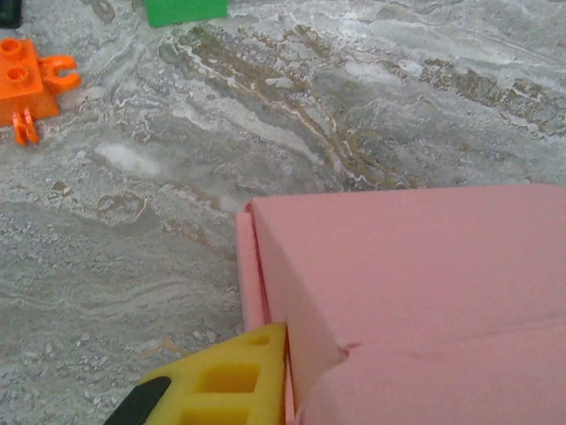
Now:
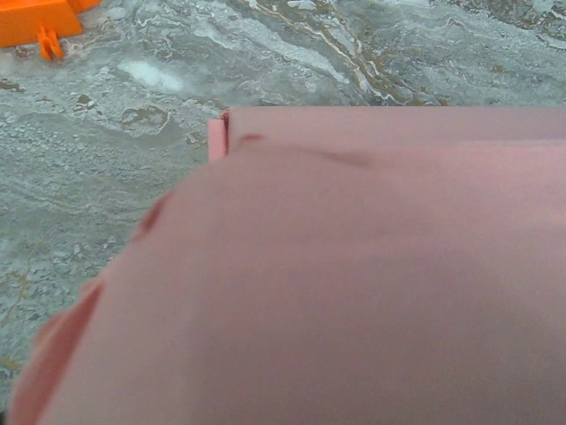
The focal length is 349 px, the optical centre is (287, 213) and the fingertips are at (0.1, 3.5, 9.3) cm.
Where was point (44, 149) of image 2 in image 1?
[17, 240]
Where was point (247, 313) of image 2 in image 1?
out of view
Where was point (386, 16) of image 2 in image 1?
[360, 94]
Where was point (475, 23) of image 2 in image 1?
[443, 101]
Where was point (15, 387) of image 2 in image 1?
out of view
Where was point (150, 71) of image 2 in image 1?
[128, 154]
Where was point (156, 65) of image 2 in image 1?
[133, 148]
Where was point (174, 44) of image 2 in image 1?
[152, 126]
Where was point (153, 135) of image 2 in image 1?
[129, 224]
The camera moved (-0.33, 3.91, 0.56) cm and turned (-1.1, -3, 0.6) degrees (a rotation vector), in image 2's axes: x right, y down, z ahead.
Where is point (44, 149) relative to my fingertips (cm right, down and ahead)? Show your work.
Same point in image 1: (17, 240)
Lens distortion: small
With the camera's turn undone = (17, 240) rotated by (1.1, 3, -0.6) degrees = (46, 235)
Shift in y = 235 - 149 = 86 px
Pixels from centre = 235 - 213 = 22 px
Depth = (focal length * move down - pixels from centre * move ahead) / shift = (349 * 3.91 - 22 * 0.56) / 86 = (1364.59 - 12.32) / 86 = 1352.27 / 86 = 15.7 cm
Right of the camera ≈ -11.1 cm
Down from the camera ≈ -2.9 cm
Offset = (right, down, depth) - fingertips = (-11.1, -2.9, 15.7) - (0.1, 3.5, 9.3) = (-11.2, -6.4, 6.4) cm
Between the fingers? no
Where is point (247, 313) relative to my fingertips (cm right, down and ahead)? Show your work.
Same point in image 1: out of view, so can't triangulate
Estimated depth ≈ 8.1 cm
Right of the camera = (x - centre x) * depth / focal length = (247 - 287) * 8.1 / 349 = -0.9 cm
Down from the camera = (y - centre y) * depth / focal length = (313 - 213) * 8.1 / 349 = 2.3 cm
Offset = (right, down, depth) - fingertips = (-0.9, 2.3, 8.1) - (0.1, 3.5, 9.3) = (-1.0, -1.2, -1.2) cm
Between the fingers? maybe
